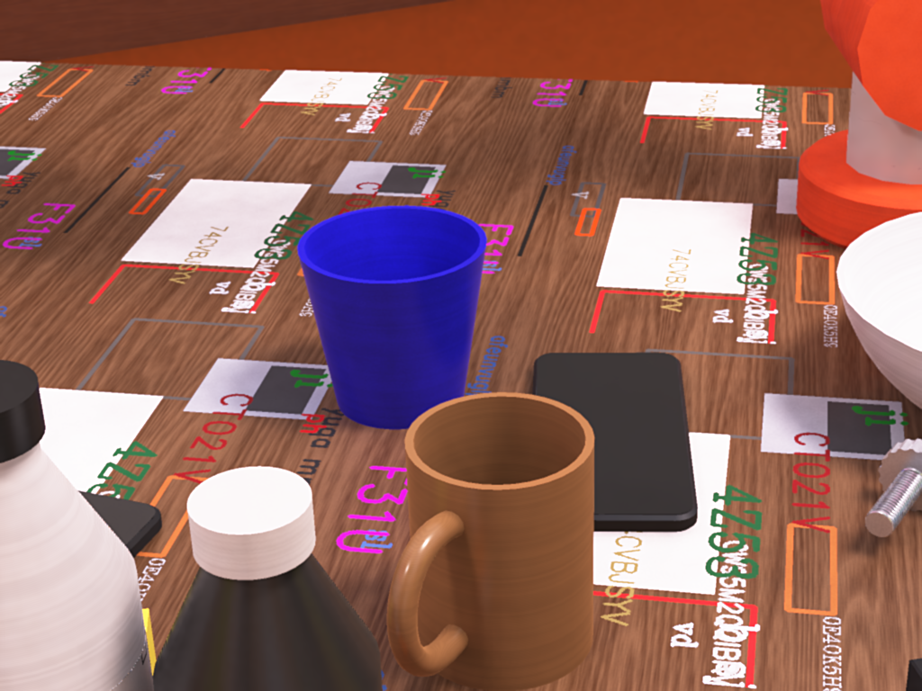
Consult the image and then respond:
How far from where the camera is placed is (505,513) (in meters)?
0.56

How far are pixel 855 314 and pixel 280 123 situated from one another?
20.02 inches

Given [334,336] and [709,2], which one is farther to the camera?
[709,2]

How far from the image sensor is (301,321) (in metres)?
0.86

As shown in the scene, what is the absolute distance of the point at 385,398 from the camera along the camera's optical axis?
75.0 centimetres

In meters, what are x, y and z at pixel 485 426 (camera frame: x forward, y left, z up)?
(0.618, -0.009, -0.029)

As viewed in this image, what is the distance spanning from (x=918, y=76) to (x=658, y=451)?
0.893ft

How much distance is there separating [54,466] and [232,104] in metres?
0.76

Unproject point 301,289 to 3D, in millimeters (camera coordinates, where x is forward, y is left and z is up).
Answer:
(893, 84, 30)

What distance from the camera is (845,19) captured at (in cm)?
88.3

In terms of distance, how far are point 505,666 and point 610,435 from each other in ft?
0.55

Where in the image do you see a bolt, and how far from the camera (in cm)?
(897, 488), 66.8 cm

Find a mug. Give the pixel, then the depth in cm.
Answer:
[496, 543], 56.8 cm

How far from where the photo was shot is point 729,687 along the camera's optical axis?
59.4cm

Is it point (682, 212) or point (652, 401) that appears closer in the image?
point (652, 401)

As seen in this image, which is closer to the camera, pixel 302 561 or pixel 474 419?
pixel 302 561

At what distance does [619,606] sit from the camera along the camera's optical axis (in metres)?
0.64

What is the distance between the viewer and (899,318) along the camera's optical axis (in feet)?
2.60

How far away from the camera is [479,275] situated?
744 mm
